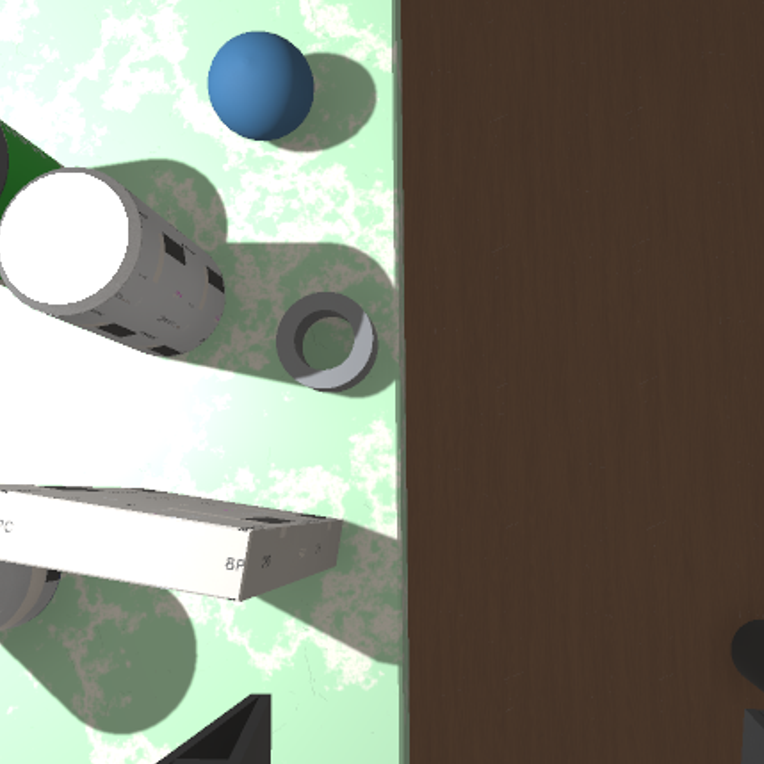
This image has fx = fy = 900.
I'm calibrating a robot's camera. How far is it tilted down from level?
79 degrees
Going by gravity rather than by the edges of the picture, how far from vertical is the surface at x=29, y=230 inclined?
90 degrees
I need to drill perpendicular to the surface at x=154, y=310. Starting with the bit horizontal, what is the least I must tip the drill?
0 degrees
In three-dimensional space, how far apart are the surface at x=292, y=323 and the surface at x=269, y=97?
11.6 centimetres
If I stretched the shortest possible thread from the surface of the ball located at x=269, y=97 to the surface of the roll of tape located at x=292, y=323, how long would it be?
8.8 centimetres
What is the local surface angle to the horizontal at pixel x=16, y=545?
0 degrees
